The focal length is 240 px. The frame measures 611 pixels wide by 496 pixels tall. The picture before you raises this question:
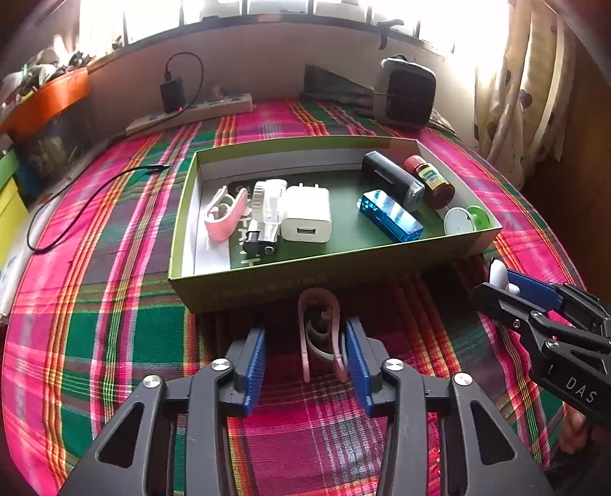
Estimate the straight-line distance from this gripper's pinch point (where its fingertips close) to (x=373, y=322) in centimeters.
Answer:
4.1

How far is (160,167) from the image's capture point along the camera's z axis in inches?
8.97

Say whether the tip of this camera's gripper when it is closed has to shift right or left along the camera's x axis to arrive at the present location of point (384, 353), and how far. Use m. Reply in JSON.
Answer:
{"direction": "right", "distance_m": 0.032}

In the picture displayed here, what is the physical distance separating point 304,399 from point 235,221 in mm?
126

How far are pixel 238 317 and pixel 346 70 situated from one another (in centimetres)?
55.7

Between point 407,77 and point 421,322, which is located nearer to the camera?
point 421,322

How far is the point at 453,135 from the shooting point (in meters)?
0.401

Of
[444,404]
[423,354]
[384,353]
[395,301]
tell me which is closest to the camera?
[444,404]

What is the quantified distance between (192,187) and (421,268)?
0.182 m

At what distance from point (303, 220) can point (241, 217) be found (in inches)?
2.20

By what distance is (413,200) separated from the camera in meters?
0.180

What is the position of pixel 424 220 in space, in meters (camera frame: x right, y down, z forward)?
(0.107, -0.035, 0.189)

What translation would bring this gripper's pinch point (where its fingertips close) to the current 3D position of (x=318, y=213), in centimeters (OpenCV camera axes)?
(0.9, -6.5, 2.2)

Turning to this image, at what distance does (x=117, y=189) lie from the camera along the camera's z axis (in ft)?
0.679

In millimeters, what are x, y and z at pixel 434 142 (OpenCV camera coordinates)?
(233, -212, 340)

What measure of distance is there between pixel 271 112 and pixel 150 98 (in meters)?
0.299

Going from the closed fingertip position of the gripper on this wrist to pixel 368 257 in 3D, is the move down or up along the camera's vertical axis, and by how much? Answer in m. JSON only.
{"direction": "up", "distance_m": 0.036}

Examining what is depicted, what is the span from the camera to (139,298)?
0.422ft

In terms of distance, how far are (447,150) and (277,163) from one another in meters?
0.310

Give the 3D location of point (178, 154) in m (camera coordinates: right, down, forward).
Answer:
(-0.164, -0.136, 0.251)

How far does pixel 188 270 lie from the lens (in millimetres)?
129

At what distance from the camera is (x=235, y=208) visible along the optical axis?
16.0cm

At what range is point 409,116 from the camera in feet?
1.088

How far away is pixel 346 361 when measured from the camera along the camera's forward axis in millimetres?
101

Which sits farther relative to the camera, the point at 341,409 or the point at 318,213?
the point at 318,213

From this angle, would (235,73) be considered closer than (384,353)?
No

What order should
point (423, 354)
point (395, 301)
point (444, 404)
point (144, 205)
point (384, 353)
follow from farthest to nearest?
1. point (144, 205)
2. point (395, 301)
3. point (423, 354)
4. point (384, 353)
5. point (444, 404)
